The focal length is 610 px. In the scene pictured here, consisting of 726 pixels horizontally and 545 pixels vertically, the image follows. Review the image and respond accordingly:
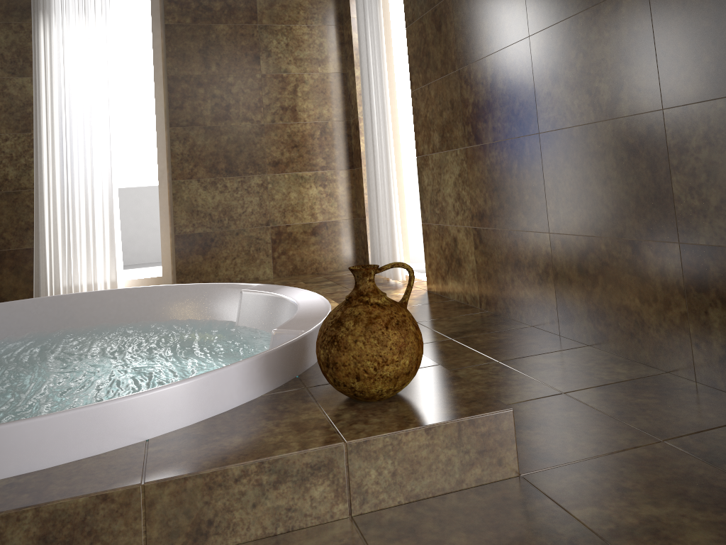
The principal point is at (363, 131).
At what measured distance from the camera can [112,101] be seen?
4.02m

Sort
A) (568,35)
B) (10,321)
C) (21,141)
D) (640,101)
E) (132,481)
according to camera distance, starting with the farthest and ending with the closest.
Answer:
1. (21,141)
2. (10,321)
3. (568,35)
4. (640,101)
5. (132,481)

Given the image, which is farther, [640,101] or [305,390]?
[640,101]

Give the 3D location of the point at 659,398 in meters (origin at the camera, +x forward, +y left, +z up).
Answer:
(1.49, -0.72, -0.65)

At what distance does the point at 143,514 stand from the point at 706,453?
1.04m

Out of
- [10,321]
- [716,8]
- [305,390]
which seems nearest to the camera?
[305,390]

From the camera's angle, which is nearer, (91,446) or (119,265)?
(91,446)

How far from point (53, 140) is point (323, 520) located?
3441 mm

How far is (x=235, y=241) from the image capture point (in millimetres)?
4161

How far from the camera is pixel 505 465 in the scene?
115cm

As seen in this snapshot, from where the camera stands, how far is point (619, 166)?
1823 mm

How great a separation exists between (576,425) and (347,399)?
526mm

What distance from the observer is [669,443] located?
1.25 m

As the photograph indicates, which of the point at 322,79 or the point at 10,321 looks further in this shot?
the point at 322,79

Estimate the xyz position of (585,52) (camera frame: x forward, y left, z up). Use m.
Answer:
(1.95, -0.71, 0.25)

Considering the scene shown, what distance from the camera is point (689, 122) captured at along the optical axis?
1.57 metres

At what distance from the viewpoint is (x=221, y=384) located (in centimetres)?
127

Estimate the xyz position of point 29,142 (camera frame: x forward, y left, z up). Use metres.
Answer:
(3.86, 2.10, -0.07)

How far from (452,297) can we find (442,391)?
1.71 metres

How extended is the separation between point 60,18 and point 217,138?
126 cm

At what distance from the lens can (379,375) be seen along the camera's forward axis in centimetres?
120

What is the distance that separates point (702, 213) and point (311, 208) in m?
3.07

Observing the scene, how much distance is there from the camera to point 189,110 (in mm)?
4170
